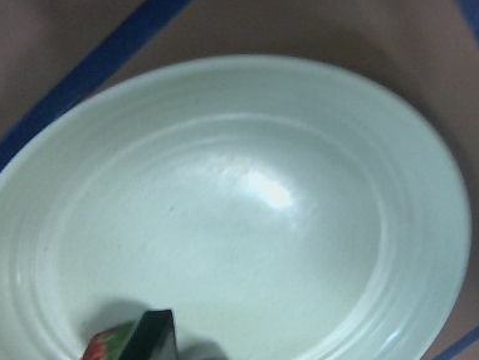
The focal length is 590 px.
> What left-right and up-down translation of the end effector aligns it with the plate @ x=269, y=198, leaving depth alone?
29 mm left / 15 mm up
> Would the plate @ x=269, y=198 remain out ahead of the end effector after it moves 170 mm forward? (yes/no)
no
